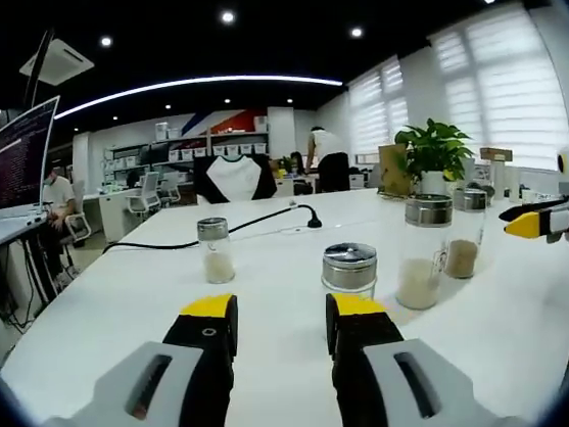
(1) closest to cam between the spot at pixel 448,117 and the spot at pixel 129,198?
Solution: spot at pixel 448,117
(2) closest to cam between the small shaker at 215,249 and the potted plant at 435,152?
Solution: small shaker
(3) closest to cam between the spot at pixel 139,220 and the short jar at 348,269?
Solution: short jar at 348,269
